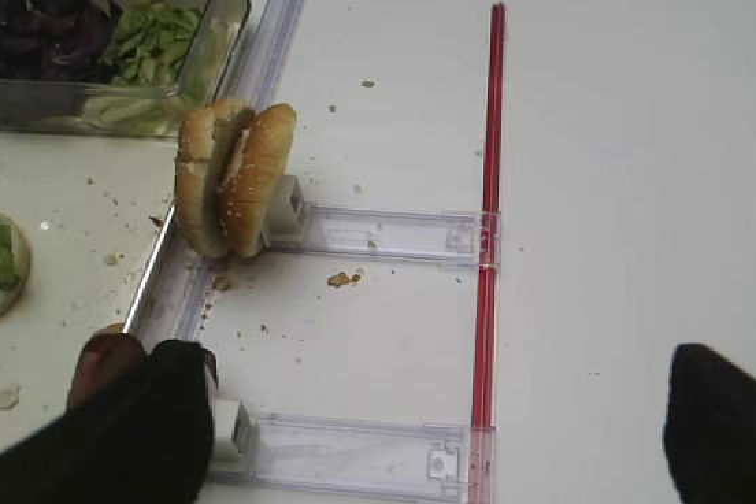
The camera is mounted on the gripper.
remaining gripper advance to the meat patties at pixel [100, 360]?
15.3 centimetres from the fingertips.

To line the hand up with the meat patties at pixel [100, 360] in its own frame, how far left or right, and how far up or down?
It's 14.8 centimetres left and 9.7 centimetres down.

